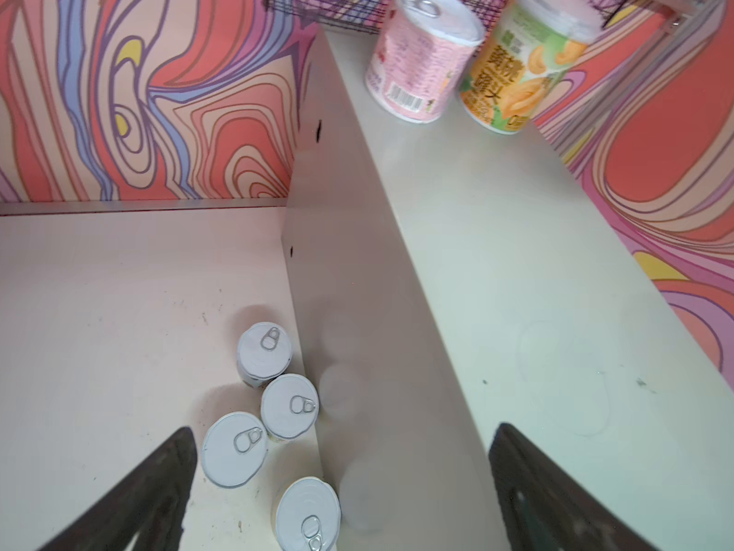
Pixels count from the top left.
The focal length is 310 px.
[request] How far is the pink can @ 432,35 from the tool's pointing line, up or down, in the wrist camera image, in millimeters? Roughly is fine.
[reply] I'd say 128 millimetres up.
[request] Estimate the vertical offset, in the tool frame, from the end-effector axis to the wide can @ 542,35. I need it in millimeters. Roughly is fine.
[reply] Shift 132 millimetres up to line up.
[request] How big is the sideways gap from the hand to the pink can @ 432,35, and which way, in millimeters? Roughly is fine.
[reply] Should be 66 millimetres right.
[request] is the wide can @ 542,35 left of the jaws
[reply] No
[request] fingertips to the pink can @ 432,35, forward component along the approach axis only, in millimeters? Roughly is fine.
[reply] 194 millimetres in the pointing direction.
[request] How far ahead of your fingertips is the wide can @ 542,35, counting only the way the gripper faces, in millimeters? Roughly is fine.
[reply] Close to 219 millimetres.
